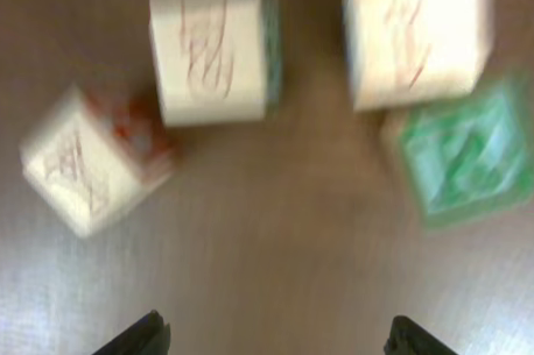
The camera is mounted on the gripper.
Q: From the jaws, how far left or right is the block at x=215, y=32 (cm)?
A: 1.6 centimeters left
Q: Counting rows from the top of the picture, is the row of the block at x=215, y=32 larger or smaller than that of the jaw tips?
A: smaller
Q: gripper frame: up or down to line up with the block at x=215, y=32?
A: up
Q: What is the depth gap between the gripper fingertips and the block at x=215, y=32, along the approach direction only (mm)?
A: approximately 36 millimeters
